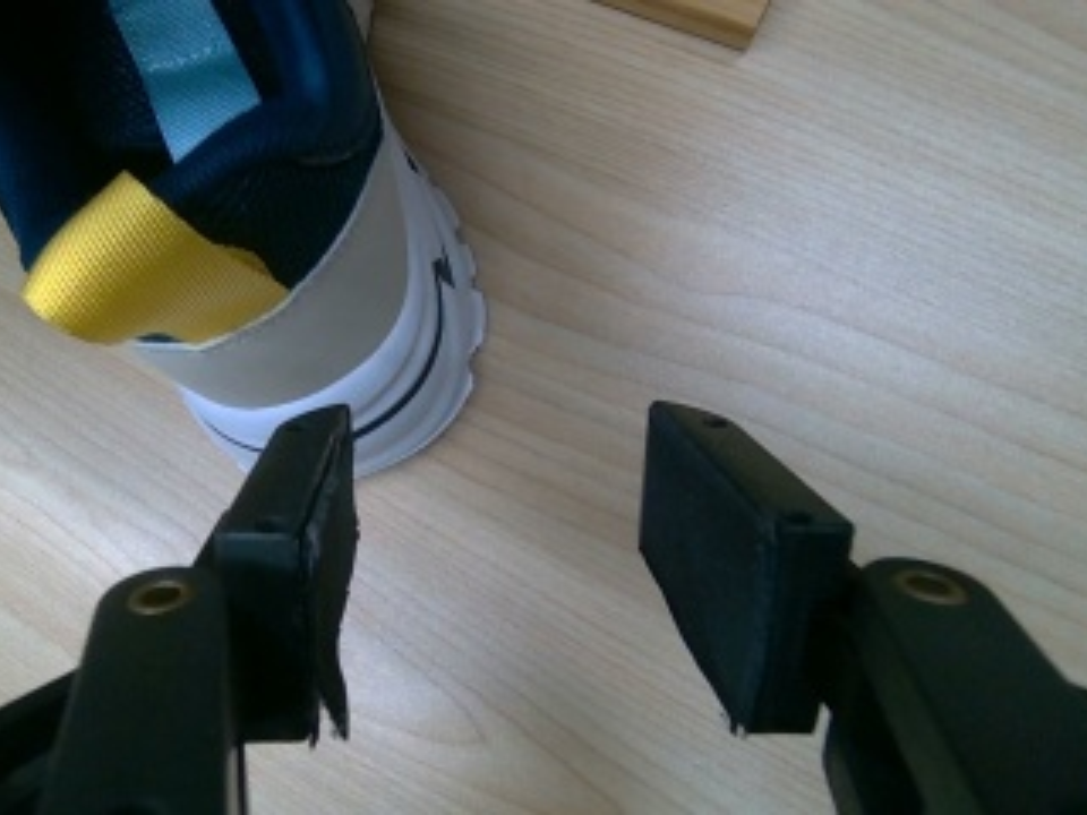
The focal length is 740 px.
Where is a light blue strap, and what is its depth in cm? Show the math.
Location: (178, 76)
Edges: (143, 79), (228, 45)
Apparent span = sqrt((228 - 143)**2 + (79 - 45)**2) = 92 px
True span ~ 1.8 cm
Distance from the camera = focal length * true span / apparent span = 740 * 1.8 / 92 = 14.5 cm
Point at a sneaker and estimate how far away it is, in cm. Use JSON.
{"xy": [229, 212], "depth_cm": 10.2}
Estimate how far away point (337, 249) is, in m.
0.129
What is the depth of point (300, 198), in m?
0.113
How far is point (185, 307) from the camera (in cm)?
10.2
